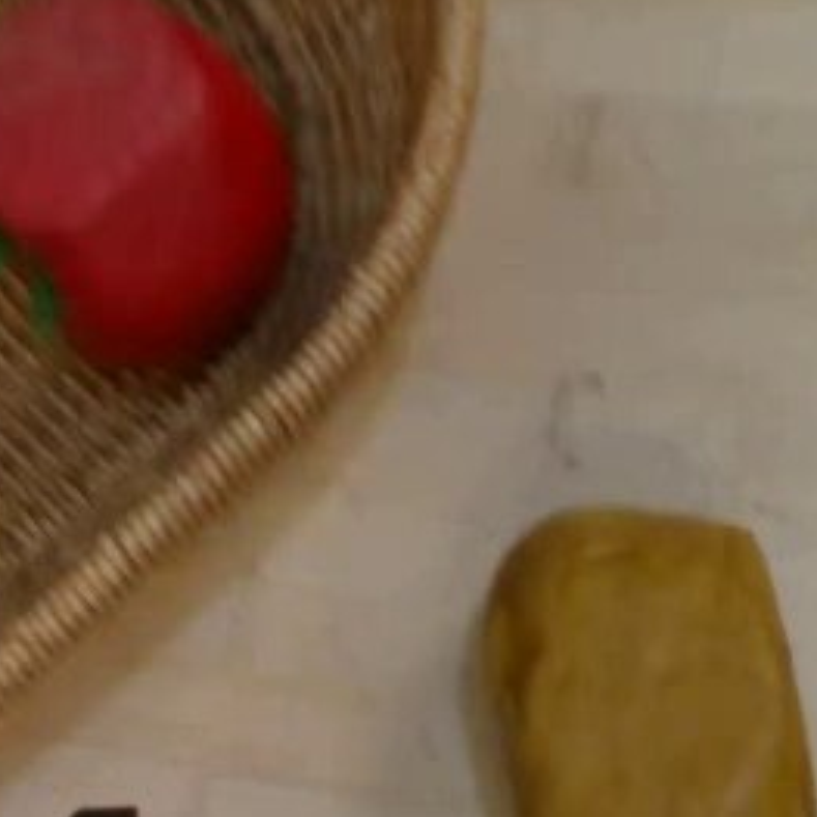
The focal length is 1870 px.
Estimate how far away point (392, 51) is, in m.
0.424
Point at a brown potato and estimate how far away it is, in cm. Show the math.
Location: (647, 740)
Edges: (507, 779), (803, 710)
Size in the image = √((803 − 507)² + (779 − 710)²) = 304 px
True size ≈ 5.4 cm
Distance from the camera = focal length × true size ÷ size in the image = 1870 × 5.4 ÷ 304 = 33.2 cm
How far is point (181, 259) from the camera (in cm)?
37.8
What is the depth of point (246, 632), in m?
0.407
